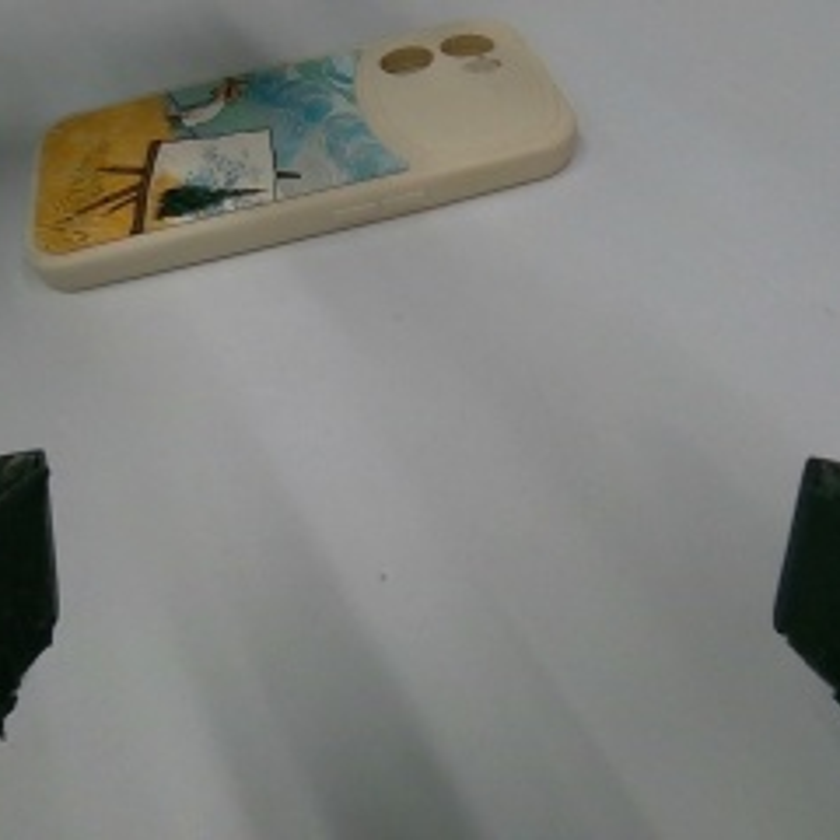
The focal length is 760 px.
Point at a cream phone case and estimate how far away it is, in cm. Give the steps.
Pixel: (309, 148)
Opposite edges: (34, 211), (555, 89)
Size in the image = √((555 − 34)² + (211 − 89)²) = 535 px
Actual size ≈ 16.6 cm
Distance from the camera = focal length × actual size ÷ size in the image = 760 × 16.6 ÷ 535 = 23.6 cm
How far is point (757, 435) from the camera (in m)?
0.166
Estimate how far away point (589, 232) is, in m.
0.211
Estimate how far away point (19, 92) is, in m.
0.307
